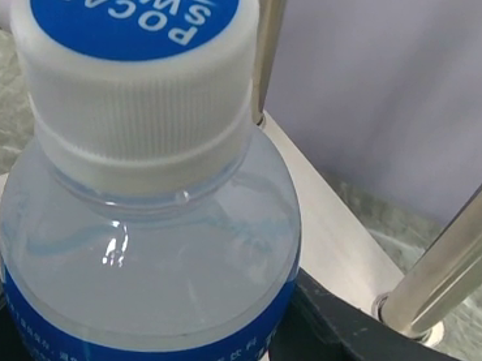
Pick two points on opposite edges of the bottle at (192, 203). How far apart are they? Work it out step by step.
True size ≈ 5.4 cm
Edge pixels: (3, 193), (297, 210)
Size in the image = √((297 - 3)² + (210 - 193)²) = 294 px
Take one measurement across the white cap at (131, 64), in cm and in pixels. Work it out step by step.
True size ≈ 2.6 cm
Edge pixels: (21, 64), (252, 64)
Size in the image = 252 - 21 = 231 px
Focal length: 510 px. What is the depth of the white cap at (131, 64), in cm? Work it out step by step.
Distance from the camera = focal length · true size / size in the image = 510 · 2.6 / 231 = 5.7 cm
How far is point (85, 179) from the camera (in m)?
0.067
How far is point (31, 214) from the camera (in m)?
0.083
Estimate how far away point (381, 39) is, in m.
0.342
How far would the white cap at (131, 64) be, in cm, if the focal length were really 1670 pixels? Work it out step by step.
Distance from the camera = focal length · true size / size in the image = 1670 · 2.6 / 231 = 18.8 cm
